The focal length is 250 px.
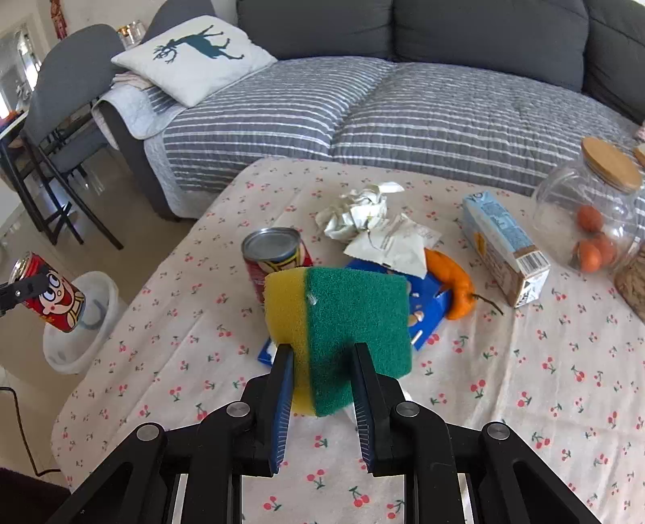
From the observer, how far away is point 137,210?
1.092 meters

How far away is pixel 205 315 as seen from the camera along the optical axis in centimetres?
29.8

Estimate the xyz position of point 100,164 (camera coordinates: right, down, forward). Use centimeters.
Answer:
(-172.6, -82.0, 167.6)

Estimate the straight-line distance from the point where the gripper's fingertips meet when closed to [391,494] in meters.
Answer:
0.142

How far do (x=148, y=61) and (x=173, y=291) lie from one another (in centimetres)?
69.3

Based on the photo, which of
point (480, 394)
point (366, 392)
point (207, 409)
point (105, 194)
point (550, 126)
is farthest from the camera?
point (105, 194)

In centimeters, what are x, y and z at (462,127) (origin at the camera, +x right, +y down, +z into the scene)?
(21.1, -21.7, 37.0)

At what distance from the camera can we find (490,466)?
4.9 cm

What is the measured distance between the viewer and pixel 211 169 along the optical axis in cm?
59.6

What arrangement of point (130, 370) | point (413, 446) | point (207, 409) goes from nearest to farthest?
point (413, 446) → point (207, 409) → point (130, 370)

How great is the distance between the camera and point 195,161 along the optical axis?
1.964 feet

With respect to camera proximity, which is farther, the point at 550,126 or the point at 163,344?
the point at 550,126

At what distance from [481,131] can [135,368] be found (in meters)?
0.557

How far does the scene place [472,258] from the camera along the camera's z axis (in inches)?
11.30

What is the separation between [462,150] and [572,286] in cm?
23.9

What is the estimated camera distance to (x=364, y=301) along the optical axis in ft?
0.438

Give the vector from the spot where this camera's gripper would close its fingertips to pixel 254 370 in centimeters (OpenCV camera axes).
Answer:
(-6.4, 5.4, 12.3)

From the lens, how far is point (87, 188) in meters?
1.456

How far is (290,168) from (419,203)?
213 mm

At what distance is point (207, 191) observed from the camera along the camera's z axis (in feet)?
2.192

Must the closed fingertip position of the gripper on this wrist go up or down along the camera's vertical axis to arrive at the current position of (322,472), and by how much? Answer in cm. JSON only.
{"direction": "down", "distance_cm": 11.9}

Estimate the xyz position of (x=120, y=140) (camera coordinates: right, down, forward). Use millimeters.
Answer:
(-656, -418, 711)

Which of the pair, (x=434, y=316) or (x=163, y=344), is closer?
(x=434, y=316)

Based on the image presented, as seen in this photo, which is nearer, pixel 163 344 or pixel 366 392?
pixel 366 392

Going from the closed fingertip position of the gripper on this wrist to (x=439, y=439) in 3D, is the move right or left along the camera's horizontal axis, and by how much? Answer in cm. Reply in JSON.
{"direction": "right", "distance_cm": 2.7}

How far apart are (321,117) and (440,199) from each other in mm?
270

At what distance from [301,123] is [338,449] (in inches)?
18.74
